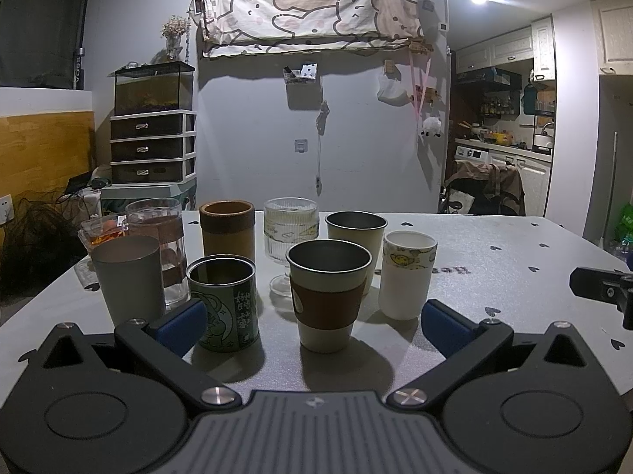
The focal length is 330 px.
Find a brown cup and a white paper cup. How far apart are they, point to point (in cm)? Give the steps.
Brown cup: pixel (228, 231), depth ≈ 39.6 cm
White paper cup: pixel (407, 274), depth ≈ 35.8 cm
Gap in the image plane ≈ 21.8 cm
Depth gap = 39.6 - 35.8 = 3.8 cm
Total distance = √(gap in the image plane² + depth gap²) = √(21.8² + 3.8²) = 22.1 cm
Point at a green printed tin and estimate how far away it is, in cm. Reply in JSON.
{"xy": [223, 302], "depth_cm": 30.3}
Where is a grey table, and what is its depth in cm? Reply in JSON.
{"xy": [511, 257], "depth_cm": 58.4}
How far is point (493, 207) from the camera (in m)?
1.449
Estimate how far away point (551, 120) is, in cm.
197.3
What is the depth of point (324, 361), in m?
0.318
